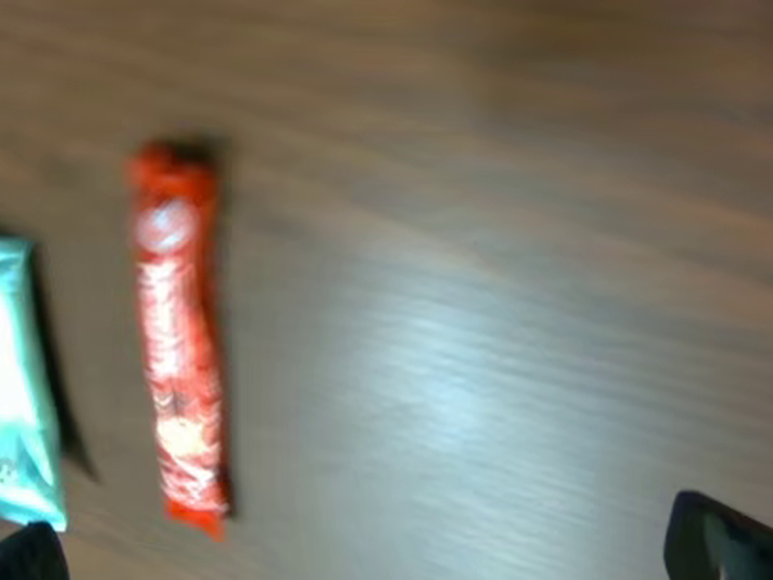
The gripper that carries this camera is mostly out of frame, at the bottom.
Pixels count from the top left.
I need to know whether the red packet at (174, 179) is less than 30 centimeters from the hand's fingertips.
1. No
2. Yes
2
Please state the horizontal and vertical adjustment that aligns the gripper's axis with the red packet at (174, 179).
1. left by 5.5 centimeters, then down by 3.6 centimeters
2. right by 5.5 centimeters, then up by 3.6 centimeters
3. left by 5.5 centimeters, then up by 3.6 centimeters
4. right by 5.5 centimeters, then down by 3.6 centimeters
3
